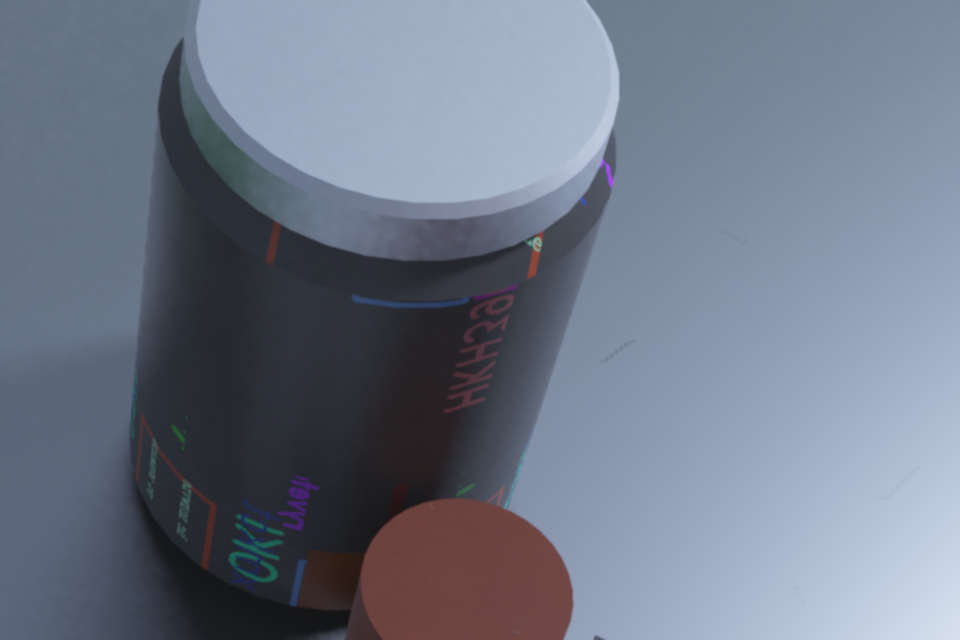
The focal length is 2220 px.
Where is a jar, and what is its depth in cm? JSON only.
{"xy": [358, 269], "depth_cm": 38.9}
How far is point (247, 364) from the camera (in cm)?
41.4
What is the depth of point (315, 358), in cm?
40.5
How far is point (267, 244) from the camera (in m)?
0.391
